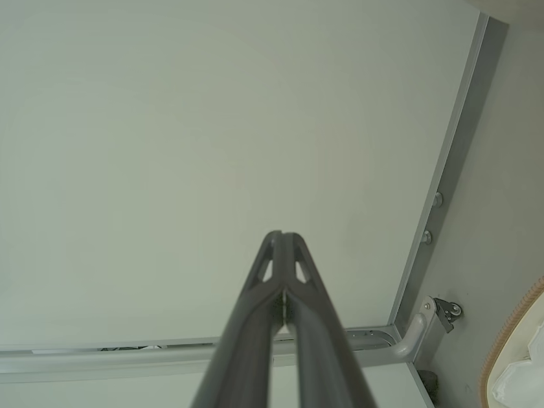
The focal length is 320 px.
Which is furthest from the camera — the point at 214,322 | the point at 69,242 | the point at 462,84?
the point at 214,322

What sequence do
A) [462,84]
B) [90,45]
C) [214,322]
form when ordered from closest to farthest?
1. [90,45]
2. [462,84]
3. [214,322]

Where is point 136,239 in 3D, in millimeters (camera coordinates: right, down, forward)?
(-305, 82, 711)

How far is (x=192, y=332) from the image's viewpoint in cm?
86.0

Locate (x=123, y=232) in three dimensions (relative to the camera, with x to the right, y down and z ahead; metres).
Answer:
(-0.330, 0.065, 0.702)

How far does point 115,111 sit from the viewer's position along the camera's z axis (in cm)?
58.9

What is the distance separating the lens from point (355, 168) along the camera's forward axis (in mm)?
686

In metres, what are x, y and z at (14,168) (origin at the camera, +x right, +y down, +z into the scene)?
(-0.504, -0.069, 0.611)

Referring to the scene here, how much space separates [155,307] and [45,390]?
0.956 feet

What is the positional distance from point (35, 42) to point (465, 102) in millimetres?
819

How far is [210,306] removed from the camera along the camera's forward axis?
0.830 metres

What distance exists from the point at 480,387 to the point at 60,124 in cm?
83.2

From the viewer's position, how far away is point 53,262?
71.8cm

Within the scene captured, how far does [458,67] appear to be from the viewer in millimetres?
598

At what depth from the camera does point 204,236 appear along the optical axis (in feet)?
2.412

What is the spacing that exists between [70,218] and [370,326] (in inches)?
33.14

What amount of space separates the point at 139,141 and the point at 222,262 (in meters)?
0.336

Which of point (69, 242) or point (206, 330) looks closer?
point (69, 242)

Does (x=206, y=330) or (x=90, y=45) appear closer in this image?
(x=90, y=45)

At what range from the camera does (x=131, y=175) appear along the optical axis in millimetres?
647

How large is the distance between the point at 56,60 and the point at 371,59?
553 mm

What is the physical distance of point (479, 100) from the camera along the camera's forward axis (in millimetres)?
660

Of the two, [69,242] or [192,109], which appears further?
[69,242]
